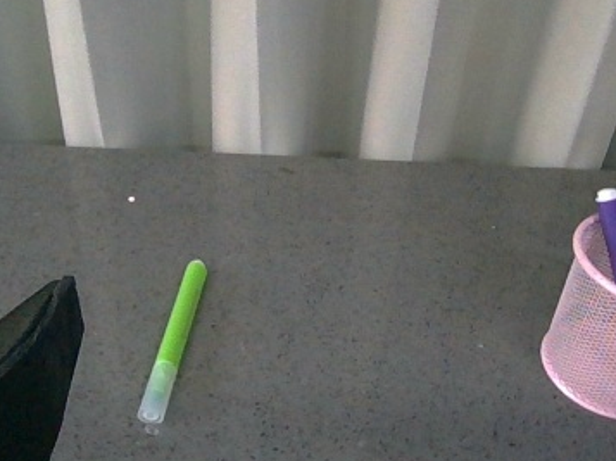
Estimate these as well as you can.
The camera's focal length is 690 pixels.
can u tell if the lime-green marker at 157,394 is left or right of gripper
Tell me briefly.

Left, I think.

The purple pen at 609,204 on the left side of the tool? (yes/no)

no

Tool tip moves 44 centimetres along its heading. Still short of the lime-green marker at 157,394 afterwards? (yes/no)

no

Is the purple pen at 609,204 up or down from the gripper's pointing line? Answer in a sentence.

In the gripper's own frame, pointing straight at the purple pen at 609,204 requires the gripper to move down.

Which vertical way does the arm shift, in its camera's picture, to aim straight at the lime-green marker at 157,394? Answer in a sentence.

It has to go down to point at the lime-green marker at 157,394.

